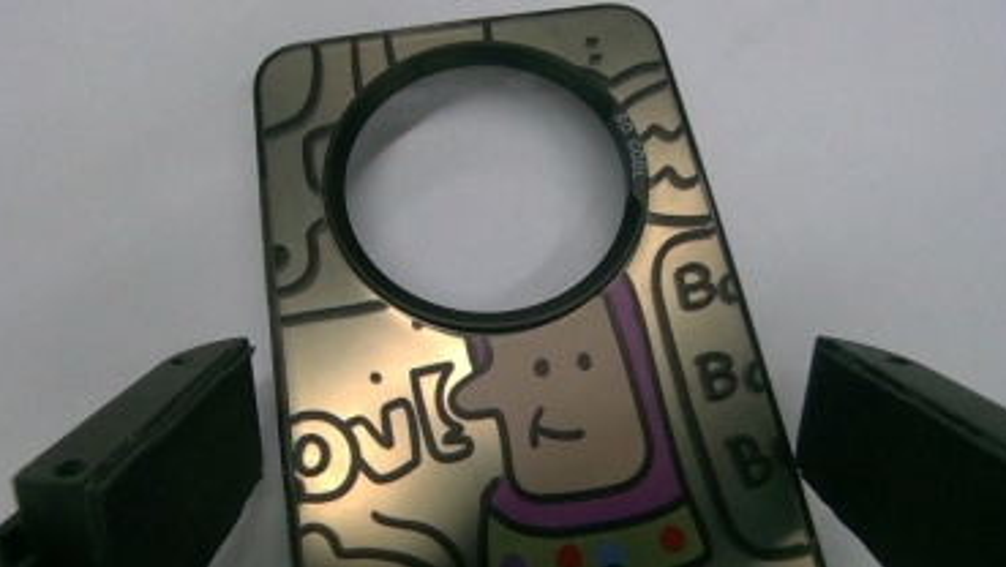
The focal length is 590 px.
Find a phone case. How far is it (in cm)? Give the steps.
Location: (541, 467)
Opposite edges: (279, 374), (751, 325)
Apparent size = √((751 - 279)² + (374 - 325)²) = 475 px
True size ≈ 7.7 cm
Distance = focal length × true size / apparent size = 590 × 7.7 / 475 = 9.6 cm
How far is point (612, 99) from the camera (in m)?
0.108
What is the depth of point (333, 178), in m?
0.105
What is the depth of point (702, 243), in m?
0.101
